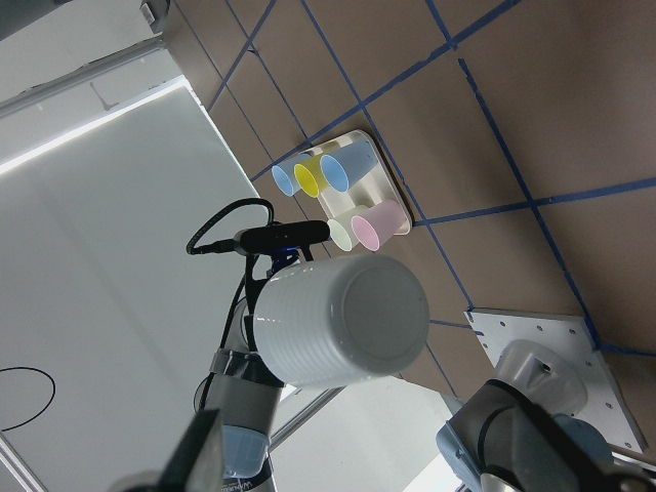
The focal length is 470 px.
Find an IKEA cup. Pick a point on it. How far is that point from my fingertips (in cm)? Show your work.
Where the fingertips would meet: at (365, 421), depth ≈ 16.0 cm
IKEA cup: at (376, 224), depth ≈ 85.6 cm
Ahead = object depth − fingertip depth = 85.6 − 16.0 = 69.6 cm
Right of the fingertips ≈ 6.7 cm
Down from the fingertips ≈ -9.3 cm
Distance = √(ahead² + right² + down²) = √(69.6² + 6.7² + (-9.3)²) = 70.5 cm
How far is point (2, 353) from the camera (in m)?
1.48
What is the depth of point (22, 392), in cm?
149.7
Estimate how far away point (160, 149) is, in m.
1.70
